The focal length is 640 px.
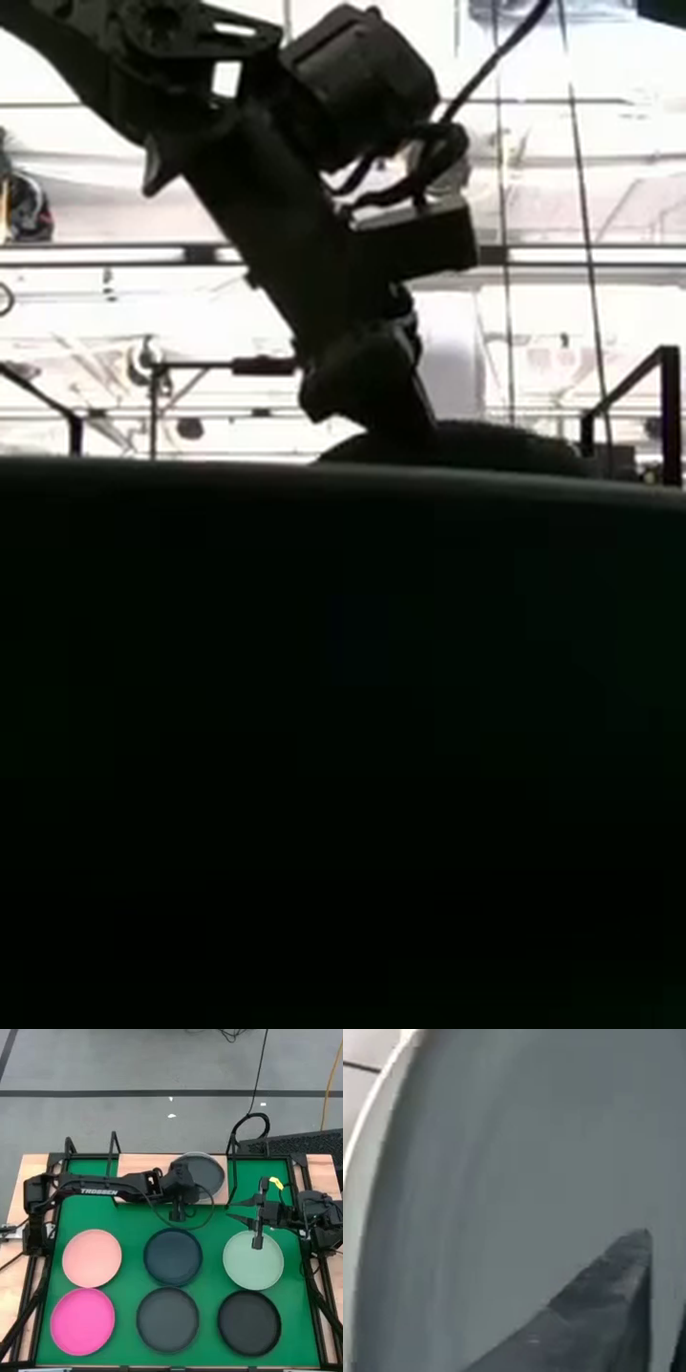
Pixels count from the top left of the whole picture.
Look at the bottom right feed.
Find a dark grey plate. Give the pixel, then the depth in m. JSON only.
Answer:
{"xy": [566, 1132], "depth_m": 0.183}

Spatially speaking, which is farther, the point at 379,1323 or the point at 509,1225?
the point at 379,1323

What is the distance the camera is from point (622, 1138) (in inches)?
6.29

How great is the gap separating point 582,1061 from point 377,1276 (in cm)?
11.5

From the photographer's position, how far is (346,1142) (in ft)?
6.727

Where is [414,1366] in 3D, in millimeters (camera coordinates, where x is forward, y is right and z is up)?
(218, -30, -53)

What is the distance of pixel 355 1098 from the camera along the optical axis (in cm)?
203.7

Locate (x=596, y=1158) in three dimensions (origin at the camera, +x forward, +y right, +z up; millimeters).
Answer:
(169, 22, 11)

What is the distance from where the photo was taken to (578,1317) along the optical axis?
0.074m

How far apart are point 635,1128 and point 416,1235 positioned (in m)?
0.109

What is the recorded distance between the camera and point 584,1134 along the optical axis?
0.576 feet

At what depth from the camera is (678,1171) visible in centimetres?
13.5

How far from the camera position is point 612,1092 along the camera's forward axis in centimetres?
16.5

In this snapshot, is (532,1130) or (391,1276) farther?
(391,1276)

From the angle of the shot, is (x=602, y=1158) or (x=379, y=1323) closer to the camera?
(x=602, y=1158)

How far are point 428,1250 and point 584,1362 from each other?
0.567ft

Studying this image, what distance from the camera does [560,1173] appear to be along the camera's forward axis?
0.601 feet
